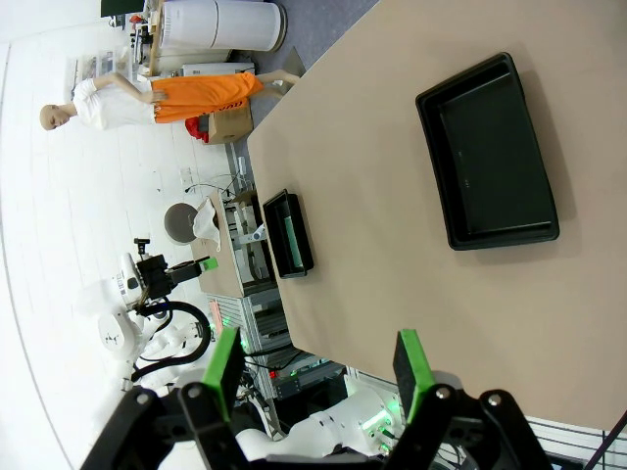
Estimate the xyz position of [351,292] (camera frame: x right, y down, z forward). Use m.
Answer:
(0.069, 0.090, 0.649)

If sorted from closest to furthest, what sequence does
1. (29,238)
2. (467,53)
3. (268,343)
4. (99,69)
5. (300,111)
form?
(467,53), (300,111), (268,343), (29,238), (99,69)

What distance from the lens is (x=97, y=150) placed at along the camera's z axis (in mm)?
2890

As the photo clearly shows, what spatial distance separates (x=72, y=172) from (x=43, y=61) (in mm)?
1413

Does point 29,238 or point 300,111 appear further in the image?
point 29,238

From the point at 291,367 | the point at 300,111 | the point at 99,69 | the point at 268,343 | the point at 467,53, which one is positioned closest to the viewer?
the point at 467,53

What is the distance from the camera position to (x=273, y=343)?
6.305 ft

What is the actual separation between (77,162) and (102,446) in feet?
11.754

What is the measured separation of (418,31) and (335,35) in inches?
65.80

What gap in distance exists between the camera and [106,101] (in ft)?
5.749

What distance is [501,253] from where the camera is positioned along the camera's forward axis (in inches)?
14.32

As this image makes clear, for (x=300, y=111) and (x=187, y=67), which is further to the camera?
(x=187, y=67)

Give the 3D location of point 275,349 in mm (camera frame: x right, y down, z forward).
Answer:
(-213, 584, 1883)

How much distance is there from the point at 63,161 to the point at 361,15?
290.2cm

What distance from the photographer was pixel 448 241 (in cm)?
39.0

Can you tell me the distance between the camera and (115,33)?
2.993 metres

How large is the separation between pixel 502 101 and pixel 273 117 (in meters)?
0.562

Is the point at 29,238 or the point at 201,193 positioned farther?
the point at 201,193

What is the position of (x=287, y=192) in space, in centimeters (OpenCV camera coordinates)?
(-5.6, -10.9, 73.4)

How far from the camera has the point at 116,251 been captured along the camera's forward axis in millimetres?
2894

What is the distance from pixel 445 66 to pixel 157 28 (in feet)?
7.891

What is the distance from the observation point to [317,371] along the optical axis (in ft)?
6.605

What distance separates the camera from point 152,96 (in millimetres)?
1840
